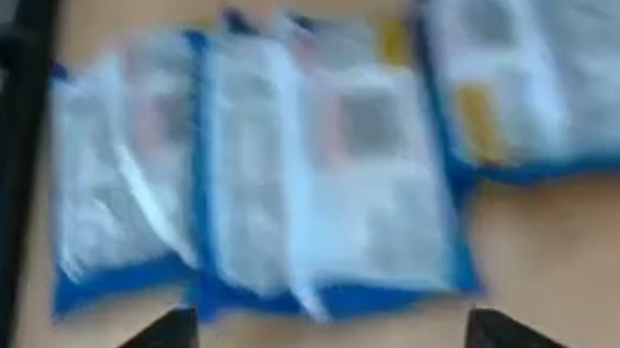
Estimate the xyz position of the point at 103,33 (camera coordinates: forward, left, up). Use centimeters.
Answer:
(43.4, 12.1, 8.1)

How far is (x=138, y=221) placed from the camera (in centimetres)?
33.1

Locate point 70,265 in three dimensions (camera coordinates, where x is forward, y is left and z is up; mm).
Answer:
(341, 111, -43)

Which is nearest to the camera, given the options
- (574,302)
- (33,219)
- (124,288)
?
(574,302)

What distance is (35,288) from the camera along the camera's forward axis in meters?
0.370

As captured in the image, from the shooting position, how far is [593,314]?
29.0 centimetres

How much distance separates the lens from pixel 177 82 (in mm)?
347

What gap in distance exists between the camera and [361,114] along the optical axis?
1.020 feet

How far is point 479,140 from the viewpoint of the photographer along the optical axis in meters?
0.300

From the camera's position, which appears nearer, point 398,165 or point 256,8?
point 398,165

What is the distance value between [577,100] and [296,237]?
118 mm

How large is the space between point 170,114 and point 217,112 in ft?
0.105

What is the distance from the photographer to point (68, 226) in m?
0.346

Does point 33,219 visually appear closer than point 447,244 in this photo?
No

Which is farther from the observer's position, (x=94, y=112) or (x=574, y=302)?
(x=94, y=112)

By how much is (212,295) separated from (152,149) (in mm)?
79

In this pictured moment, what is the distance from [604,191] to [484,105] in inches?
2.42

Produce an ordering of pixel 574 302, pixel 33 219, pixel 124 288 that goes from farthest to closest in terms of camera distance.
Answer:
pixel 33 219, pixel 124 288, pixel 574 302

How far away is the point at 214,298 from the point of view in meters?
0.297

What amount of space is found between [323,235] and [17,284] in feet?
0.580

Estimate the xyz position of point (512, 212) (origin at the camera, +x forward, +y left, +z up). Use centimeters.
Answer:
(31.7, -8.3, -1.6)

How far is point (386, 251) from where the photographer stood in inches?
11.56

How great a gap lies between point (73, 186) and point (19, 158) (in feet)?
0.208
